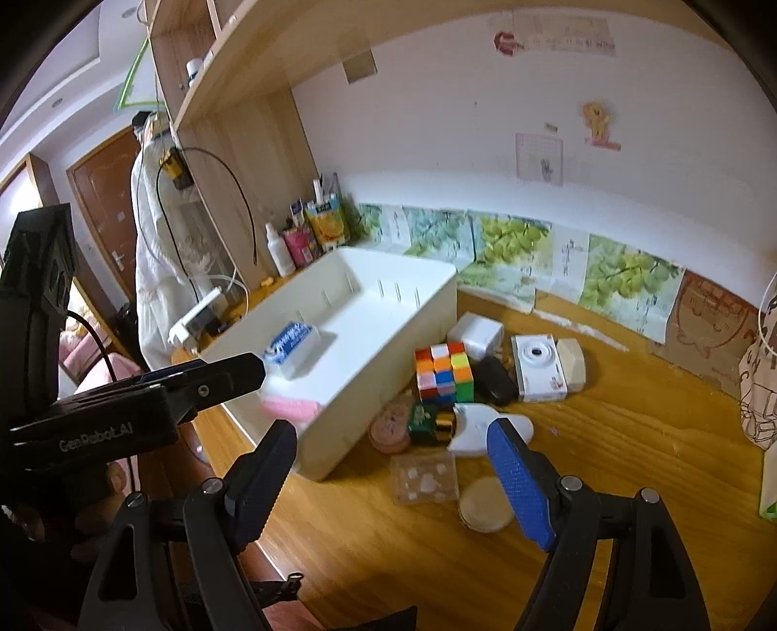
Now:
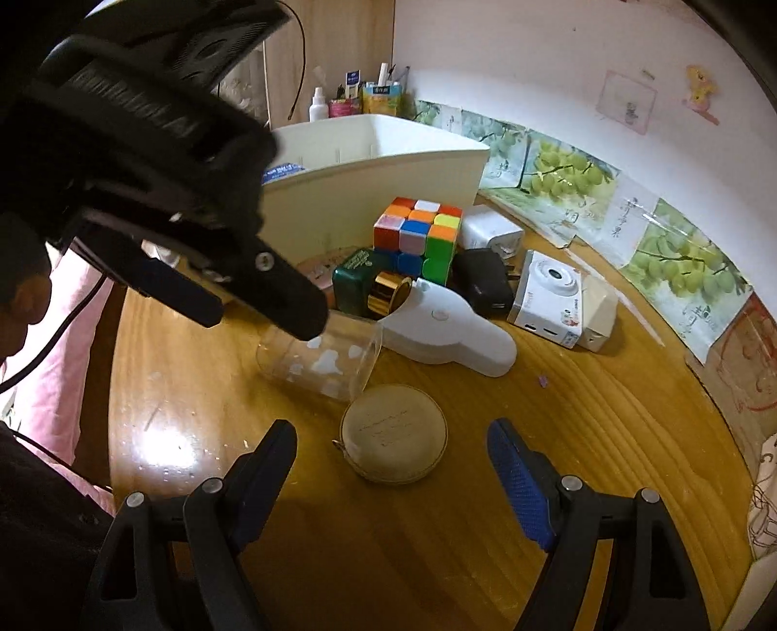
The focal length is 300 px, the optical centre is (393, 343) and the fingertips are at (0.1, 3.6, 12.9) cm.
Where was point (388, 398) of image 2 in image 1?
[479, 488]
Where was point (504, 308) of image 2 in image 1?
[514, 397]
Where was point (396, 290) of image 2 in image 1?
[451, 425]
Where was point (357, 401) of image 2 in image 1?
[462, 497]
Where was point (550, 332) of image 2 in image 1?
[547, 397]
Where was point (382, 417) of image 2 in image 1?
[482, 500]
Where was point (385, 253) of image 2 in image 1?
[431, 400]
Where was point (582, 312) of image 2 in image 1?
[563, 373]
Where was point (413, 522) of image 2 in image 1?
[518, 542]
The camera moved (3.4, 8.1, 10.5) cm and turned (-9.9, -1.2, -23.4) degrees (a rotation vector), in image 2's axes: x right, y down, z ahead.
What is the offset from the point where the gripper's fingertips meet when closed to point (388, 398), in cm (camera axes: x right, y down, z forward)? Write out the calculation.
In image 1: (479, 488)
Lens distortion: too large to triangulate
Depth by eye ≈ 15.3 cm
Right of the camera = (x - centre x) * depth / focal length = (388 - 393) * 15.3 / 300 = -0.3 cm
Down from the camera = (y - centre y) * depth / focal length = (398 - 343) * 15.3 / 300 = 2.8 cm
Offset = (right, down, depth) - fingertips = (-0.3, 2.8, 15.3) - (0.1, 3.6, 12.9) = (-0.4, -0.8, 2.4) cm
Between the fingers? no
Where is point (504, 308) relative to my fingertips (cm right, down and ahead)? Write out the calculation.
In image 1: (514, 397)
Lens distortion: too large to triangulate
Depth by eye ≈ 20.3 cm
Right of the camera ≈ 8.0 cm
Down from the camera ≈ -2.4 cm
Offset = (right, down, depth) - fingertips = (8.0, -2.4, 20.3) - (0.1, 3.6, 12.9) = (7.9, -6.0, 7.4) cm
Between the fingers? no
